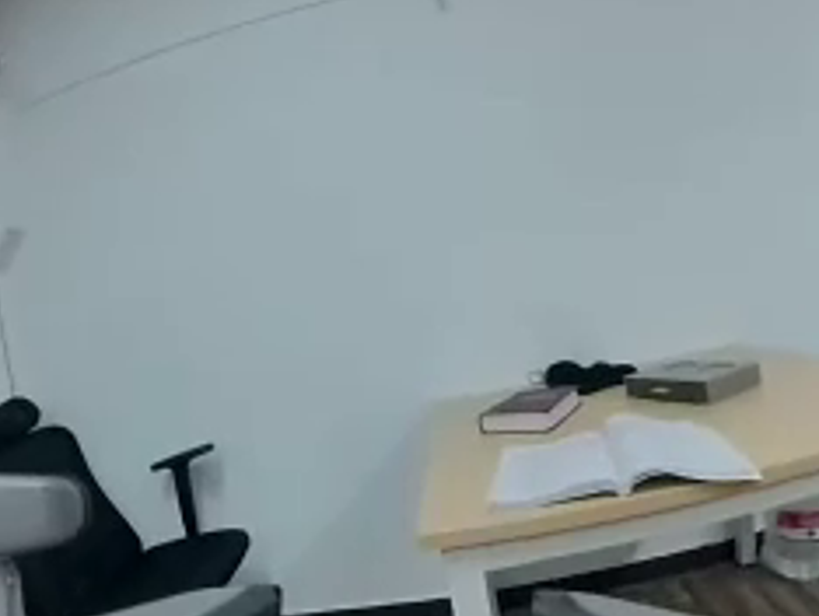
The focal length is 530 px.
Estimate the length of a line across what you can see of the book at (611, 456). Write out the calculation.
Real size ~ 34.8 cm
Edge pixels: (498, 469), (728, 443)
Size in pixels = sqrt((728 - 498)**2 + (469 - 443)**2) = 231 px
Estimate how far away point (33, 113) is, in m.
1.63
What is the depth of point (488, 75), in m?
1.55
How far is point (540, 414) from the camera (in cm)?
102.4
